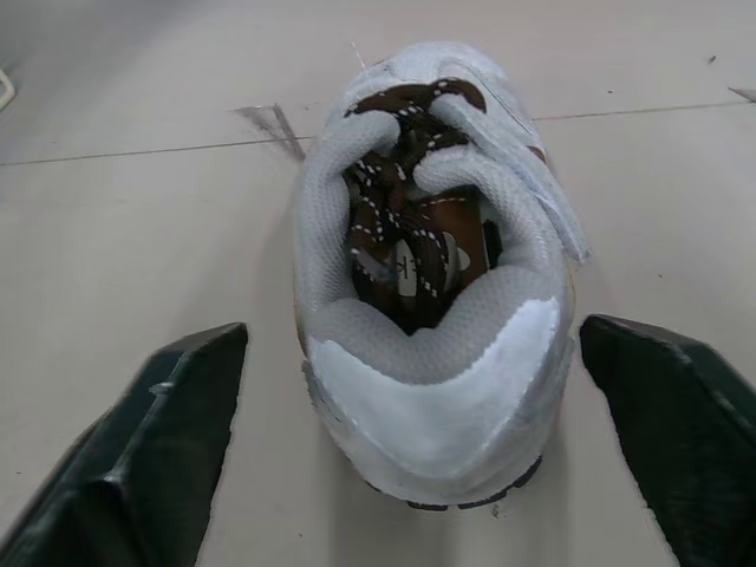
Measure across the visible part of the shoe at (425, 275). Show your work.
Actual size ≈ 5.1 cm
Opposite edges: (295, 277), (569, 273)
Apparent size = √((569 - 295)² + (277 - 273)²) = 274 px
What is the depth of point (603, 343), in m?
0.090
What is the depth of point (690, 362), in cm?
6.8
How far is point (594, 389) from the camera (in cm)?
10.9
